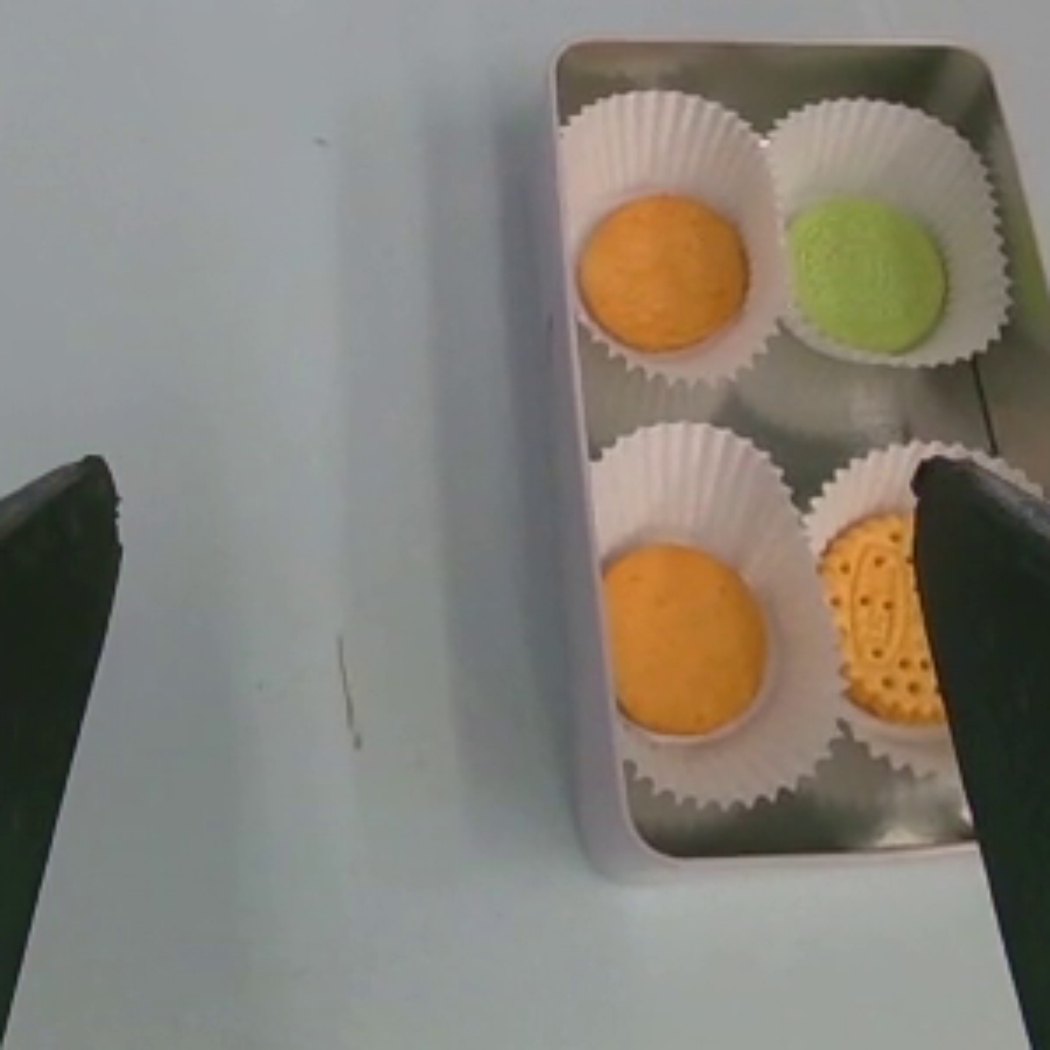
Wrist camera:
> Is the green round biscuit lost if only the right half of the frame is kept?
no
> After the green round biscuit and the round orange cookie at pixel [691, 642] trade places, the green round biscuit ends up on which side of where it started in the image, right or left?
left
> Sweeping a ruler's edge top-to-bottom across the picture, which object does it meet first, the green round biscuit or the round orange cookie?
the green round biscuit
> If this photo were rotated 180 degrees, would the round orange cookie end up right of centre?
no
